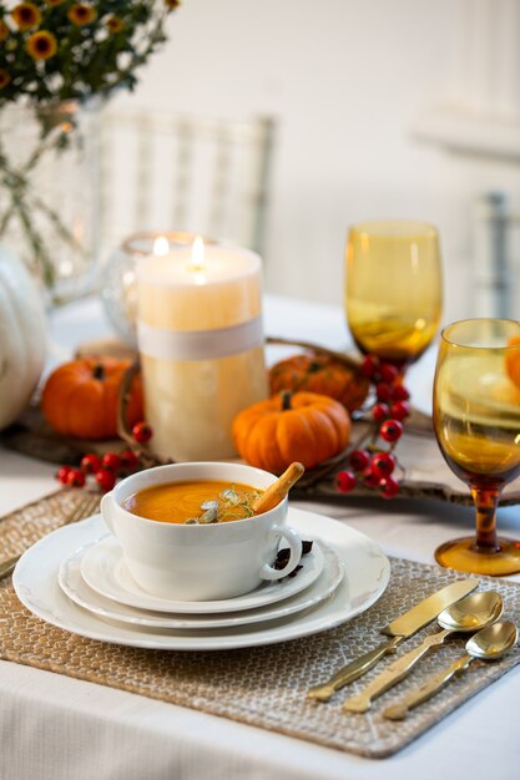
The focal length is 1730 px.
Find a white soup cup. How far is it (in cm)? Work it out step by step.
Location: (201, 545)
Edges: (109, 527), (301, 552)
Size in pixels = √((301 − 109)² + (552 − 527)²) = 194 px
True size ≈ 13.3 cm
Distance from the camera = focal length × true size ÷ size in pixels = 1730 × 13.3 ÷ 194 = 118.6 cm
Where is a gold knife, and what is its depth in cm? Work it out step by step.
Location: (395, 636)
Edges: (309, 698), (476, 580)
Size in pixels = √((476 − 309)² + (698 − 580)²) = 204 px
True size ≈ 14.4 cm
Distance from the camera = focal length × true size ÷ size in pixels = 1730 × 14.4 ÷ 204 = 122.1 cm
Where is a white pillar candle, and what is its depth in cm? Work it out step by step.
Location: (200, 347)
Edges: (195, 459), (200, 239)
Size in pixels = √((200 − 195)² + (459 − 239)²) = 220 px
True size ≈ 19.7 cm
Distance from the camera = focal length × true size ÷ size in pixels = 1730 × 19.7 ÷ 220 = 154.9 cm
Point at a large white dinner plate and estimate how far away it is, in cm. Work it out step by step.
Location: (267, 633)
Edges: (20, 596), (383, 588)
Size in pixels = √((383 − 20)² + (596 − 588)²) = 363 px
True size ≈ 25.7 cm
Distance from the camera = focal length × true size ÷ size in pixels = 1730 × 25.7 ÷ 363 = 122.5 cm
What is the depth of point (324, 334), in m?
2.027
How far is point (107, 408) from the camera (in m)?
1.597
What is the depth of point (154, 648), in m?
1.172
